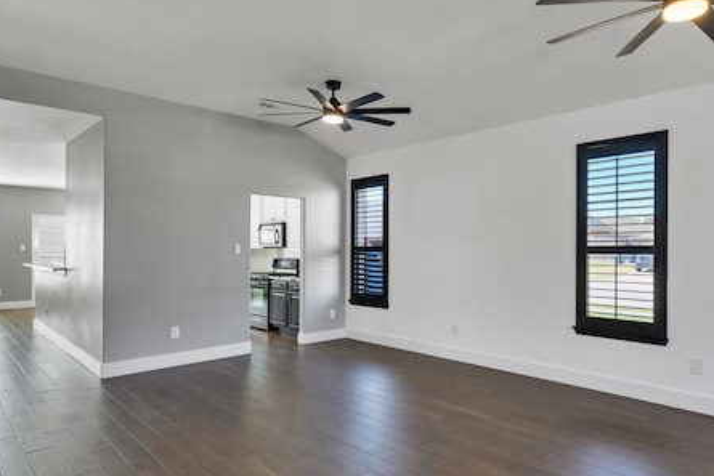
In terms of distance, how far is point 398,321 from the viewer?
6038 mm

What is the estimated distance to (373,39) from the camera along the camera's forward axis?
3.55m

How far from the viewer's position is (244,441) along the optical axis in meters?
3.11

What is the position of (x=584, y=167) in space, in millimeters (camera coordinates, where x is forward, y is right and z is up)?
(4381, 2192, 671)

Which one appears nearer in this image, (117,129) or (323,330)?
(117,129)

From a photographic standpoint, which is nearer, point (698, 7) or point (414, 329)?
point (698, 7)

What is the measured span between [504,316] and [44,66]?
495 cm

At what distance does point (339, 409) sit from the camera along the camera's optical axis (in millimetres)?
3721

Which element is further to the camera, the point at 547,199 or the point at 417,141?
the point at 417,141

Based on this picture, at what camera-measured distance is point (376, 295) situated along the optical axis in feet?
20.8

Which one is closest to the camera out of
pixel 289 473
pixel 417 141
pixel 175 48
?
pixel 289 473

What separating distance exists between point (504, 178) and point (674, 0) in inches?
111

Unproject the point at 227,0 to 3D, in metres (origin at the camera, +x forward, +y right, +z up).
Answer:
(3.05, -0.83, 1.52)

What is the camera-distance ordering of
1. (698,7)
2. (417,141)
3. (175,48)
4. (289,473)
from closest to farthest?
(698,7) → (289,473) → (175,48) → (417,141)

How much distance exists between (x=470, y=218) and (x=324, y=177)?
2236 millimetres

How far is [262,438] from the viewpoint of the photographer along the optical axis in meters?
3.16

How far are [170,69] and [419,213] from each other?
320 centimetres

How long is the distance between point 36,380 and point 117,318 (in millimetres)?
940

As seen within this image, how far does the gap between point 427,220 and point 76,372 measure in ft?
13.9

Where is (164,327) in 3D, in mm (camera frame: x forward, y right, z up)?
(4974, -2071, -978)

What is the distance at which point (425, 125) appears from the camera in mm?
5362

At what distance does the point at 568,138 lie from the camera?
4503 mm

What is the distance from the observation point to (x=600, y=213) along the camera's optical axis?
4245 millimetres
